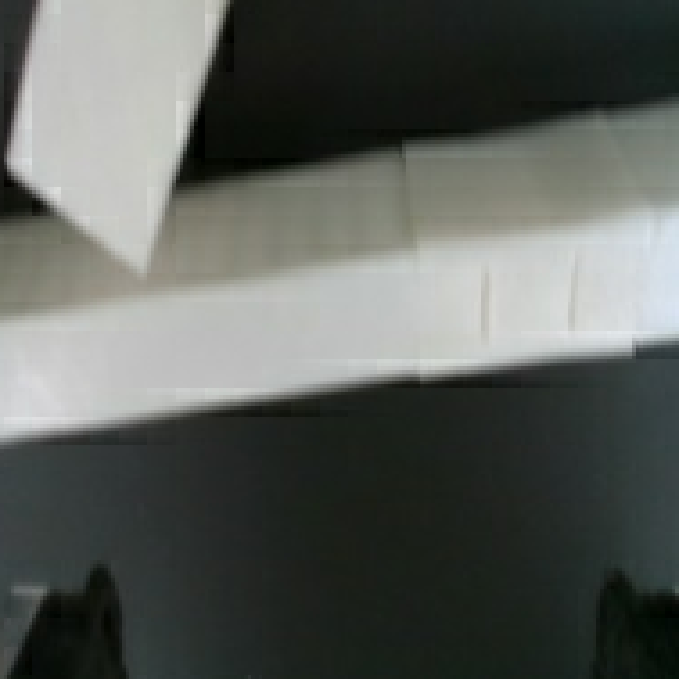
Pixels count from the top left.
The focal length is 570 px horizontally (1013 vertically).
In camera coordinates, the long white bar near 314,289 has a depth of 132 millimeters.
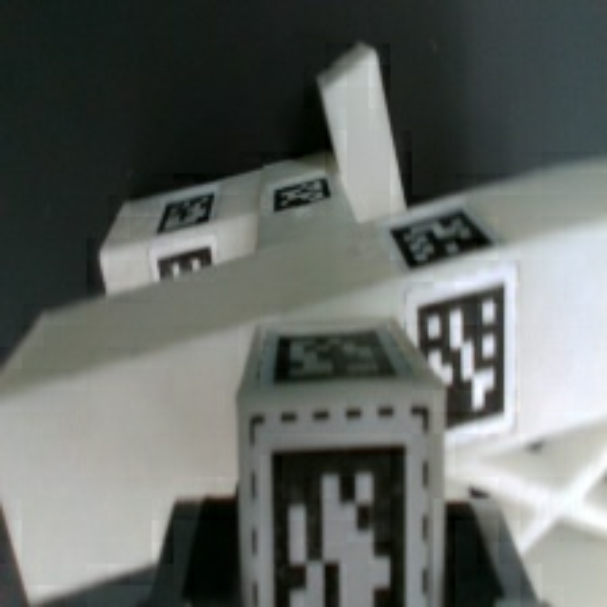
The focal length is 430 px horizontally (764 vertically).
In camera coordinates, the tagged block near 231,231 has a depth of 160 millimeters.
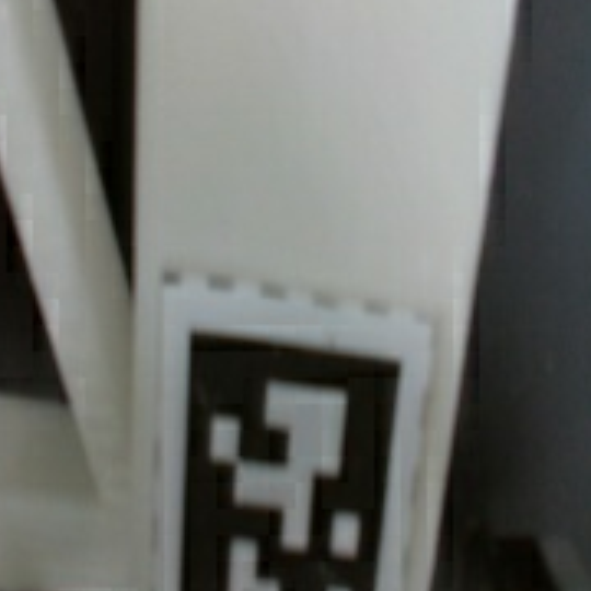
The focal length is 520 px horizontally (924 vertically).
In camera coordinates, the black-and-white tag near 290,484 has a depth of 51 millimeters.
